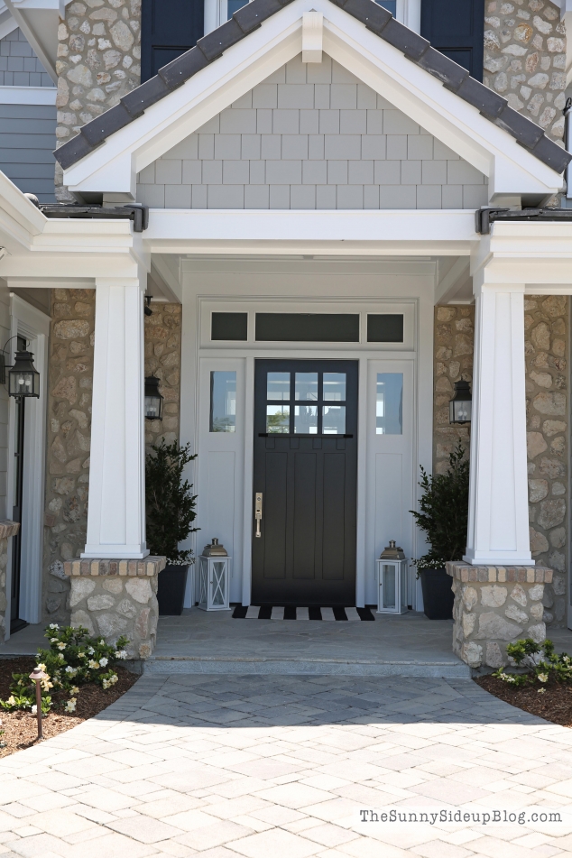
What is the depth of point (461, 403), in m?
7.191
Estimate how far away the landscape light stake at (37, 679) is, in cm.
420.7
